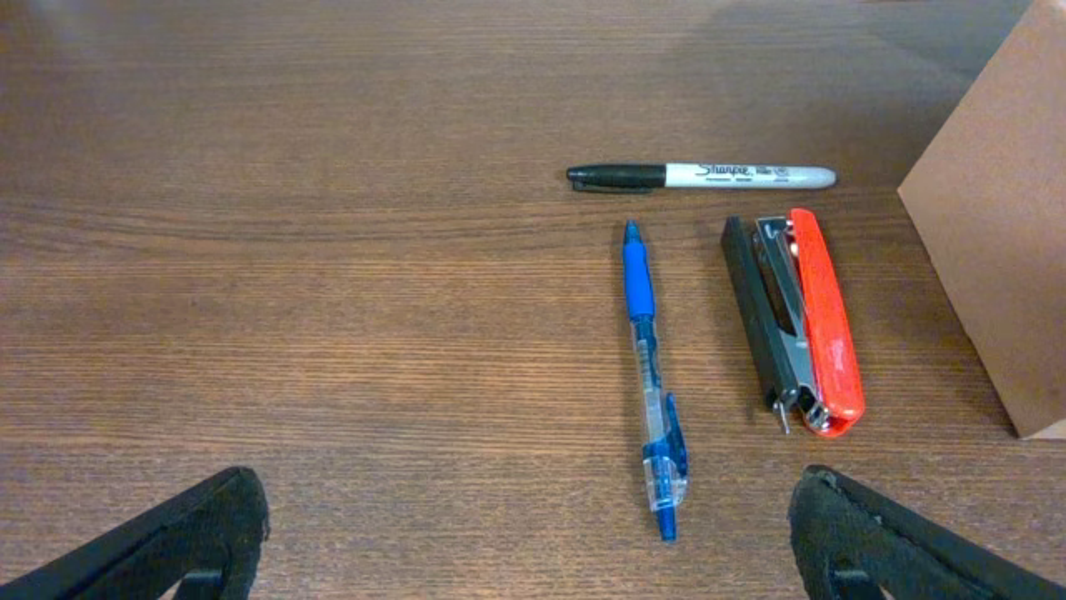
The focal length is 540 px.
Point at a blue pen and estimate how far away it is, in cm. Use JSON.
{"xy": [663, 442], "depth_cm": 20.1}
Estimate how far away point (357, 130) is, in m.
0.32
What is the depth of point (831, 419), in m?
0.20
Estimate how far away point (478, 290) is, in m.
0.25
